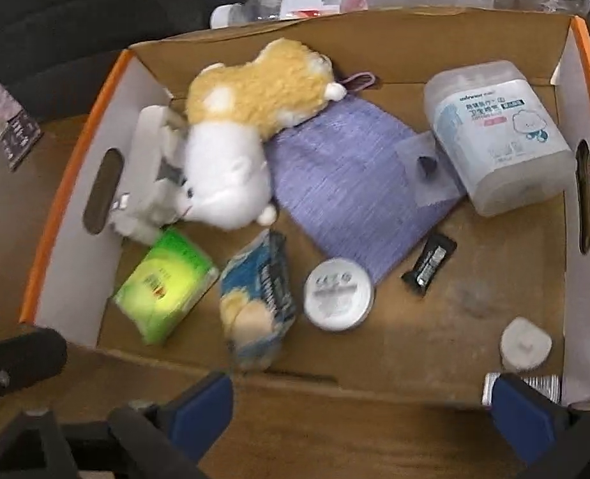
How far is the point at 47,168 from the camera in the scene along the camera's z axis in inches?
16.82

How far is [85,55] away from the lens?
1.206ft

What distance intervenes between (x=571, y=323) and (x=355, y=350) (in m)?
0.119

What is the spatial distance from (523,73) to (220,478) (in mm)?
321

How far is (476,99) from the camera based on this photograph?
0.243m

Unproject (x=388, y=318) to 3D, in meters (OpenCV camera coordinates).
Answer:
(0.052, 0.044, 0.259)

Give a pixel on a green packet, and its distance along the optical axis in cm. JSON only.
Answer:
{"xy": [165, 284], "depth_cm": 29.2}

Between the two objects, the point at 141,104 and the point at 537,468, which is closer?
the point at 537,468

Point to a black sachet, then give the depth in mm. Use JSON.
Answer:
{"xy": [427, 264], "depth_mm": 258}

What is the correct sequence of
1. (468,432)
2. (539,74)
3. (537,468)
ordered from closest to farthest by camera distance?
(537,468) → (468,432) → (539,74)

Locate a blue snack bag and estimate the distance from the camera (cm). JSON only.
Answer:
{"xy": [258, 298], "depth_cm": 25.8}

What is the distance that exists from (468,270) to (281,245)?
107mm

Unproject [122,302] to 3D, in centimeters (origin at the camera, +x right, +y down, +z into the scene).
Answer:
(-11.5, 4.0, 30.0)

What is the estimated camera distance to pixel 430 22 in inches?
10.34

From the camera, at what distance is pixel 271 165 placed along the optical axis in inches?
12.41

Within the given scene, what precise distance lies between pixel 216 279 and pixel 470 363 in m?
0.165

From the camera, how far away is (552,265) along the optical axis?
239 millimetres

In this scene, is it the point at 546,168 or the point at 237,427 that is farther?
the point at 237,427

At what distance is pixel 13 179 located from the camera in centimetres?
44.6

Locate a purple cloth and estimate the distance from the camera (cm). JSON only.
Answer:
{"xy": [357, 185], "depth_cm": 28.4}

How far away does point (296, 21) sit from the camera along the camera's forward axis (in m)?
0.287

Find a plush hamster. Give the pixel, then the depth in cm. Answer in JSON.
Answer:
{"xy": [241, 126], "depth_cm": 29.0}

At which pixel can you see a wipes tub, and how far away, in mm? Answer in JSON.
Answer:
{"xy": [497, 146], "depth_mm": 229}
